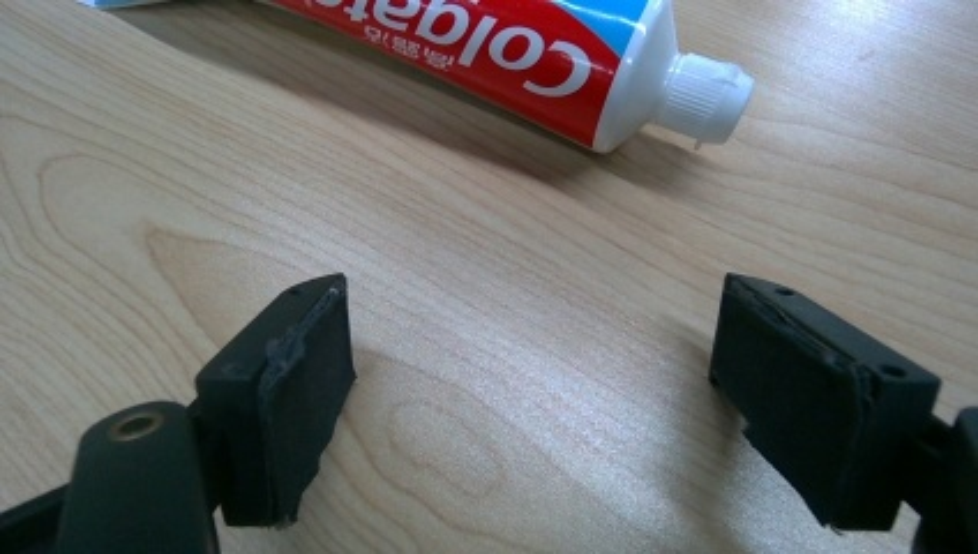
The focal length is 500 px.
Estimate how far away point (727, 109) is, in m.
0.110
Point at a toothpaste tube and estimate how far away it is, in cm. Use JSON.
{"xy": [575, 63], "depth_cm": 10.7}
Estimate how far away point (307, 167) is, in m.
0.133
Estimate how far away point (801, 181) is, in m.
0.130
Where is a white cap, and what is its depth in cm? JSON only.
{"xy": [706, 86], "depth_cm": 11.0}
